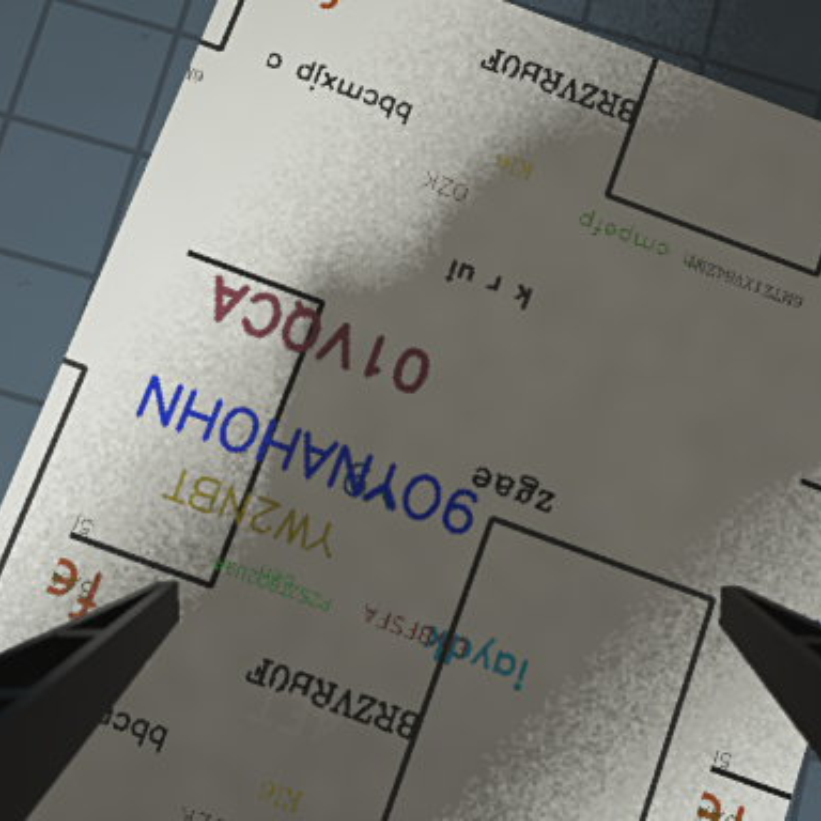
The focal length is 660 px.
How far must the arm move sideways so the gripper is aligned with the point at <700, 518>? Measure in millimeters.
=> 65 mm to the right.
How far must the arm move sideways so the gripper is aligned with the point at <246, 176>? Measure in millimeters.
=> 53 mm to the left.
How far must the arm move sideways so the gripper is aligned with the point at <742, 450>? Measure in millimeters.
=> 77 mm to the right.
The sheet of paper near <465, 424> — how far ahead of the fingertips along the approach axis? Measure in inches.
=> 1.6 in.
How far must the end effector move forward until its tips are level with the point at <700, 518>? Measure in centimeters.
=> 3.9 cm.
